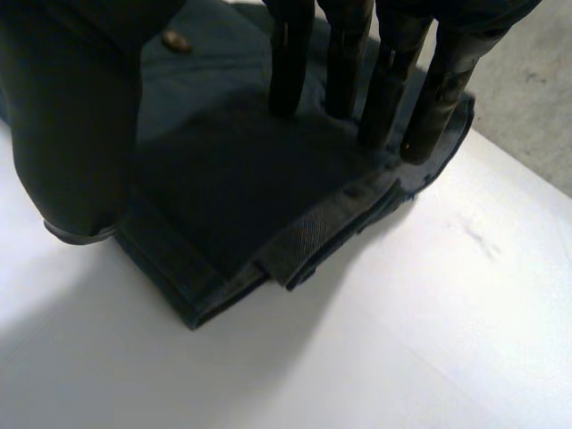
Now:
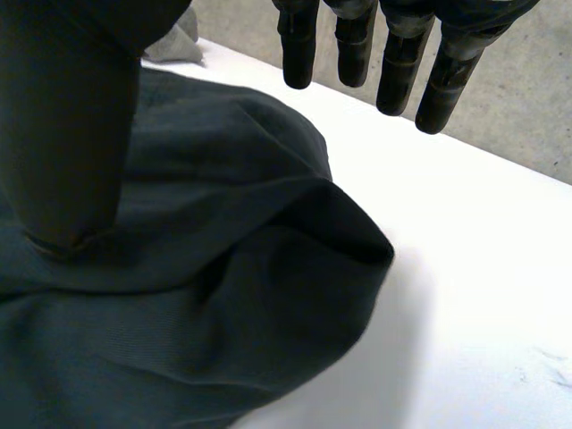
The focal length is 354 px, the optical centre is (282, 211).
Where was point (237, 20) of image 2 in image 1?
out of view
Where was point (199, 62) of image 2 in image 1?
out of view
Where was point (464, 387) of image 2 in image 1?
[417, 222]
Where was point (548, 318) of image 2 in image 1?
[463, 203]
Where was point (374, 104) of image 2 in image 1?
hidden
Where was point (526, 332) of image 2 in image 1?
[451, 206]
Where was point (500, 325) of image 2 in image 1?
[437, 200]
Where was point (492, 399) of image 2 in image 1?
[431, 231]
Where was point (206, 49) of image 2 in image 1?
out of view
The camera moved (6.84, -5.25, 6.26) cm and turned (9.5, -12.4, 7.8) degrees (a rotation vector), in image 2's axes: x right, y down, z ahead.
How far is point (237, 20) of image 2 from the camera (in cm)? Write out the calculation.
In image 1: out of view, so can't triangulate
Estimated depth ~ 66.9 cm
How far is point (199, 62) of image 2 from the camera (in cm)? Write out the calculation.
In image 1: out of view, so can't triangulate
Estimated depth ~ 54.3 cm
